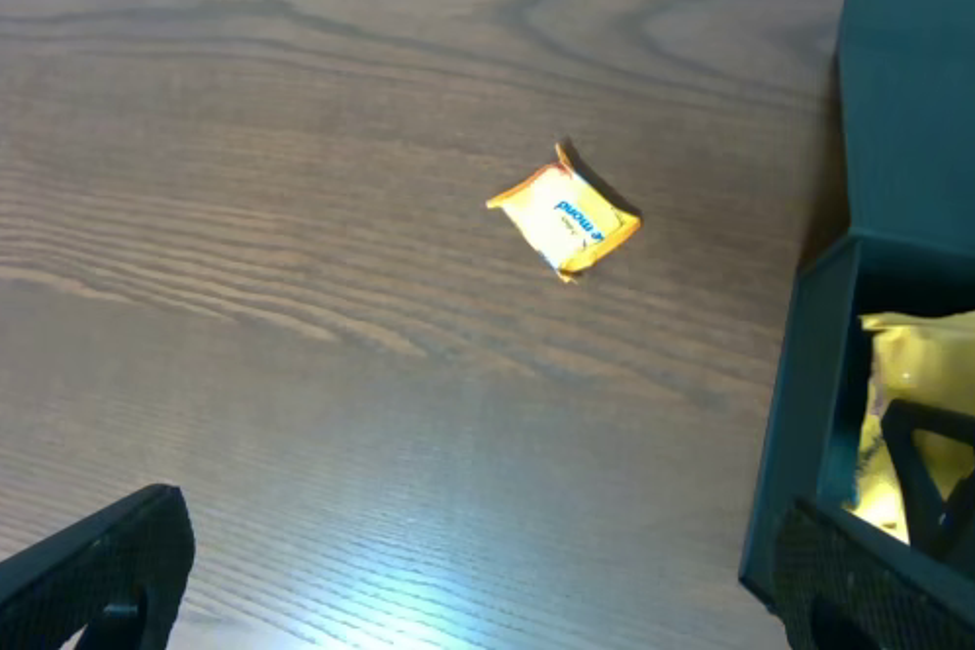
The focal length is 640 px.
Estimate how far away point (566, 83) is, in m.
0.434
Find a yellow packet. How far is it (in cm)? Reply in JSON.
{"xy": [574, 226], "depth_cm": 38.1}
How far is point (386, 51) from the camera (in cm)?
46.2
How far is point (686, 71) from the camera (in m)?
0.423
